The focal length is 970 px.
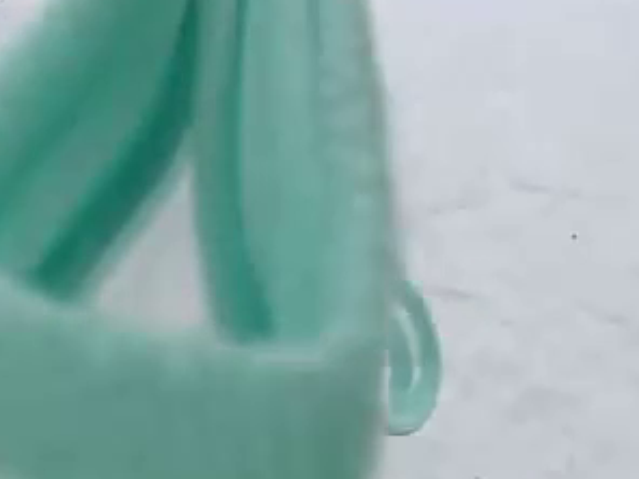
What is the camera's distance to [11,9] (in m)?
0.547

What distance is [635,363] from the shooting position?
0.323m

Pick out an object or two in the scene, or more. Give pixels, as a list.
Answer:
- mint pouch [201,361]

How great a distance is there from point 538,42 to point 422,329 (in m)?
0.171

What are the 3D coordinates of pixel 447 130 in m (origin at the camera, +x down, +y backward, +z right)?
(-0.045, -0.418, 0.052)

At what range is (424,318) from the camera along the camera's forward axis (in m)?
0.346

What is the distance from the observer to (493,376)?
12.83 inches

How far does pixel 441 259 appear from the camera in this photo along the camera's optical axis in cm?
36.5

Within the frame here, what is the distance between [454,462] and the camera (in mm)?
304

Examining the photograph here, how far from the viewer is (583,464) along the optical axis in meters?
0.299

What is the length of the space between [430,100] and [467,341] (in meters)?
0.135

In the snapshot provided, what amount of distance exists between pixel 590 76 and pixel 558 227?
0.299ft

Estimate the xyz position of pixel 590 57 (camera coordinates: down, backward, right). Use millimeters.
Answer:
(-76, -439, 113)

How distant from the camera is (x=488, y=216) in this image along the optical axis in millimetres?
379
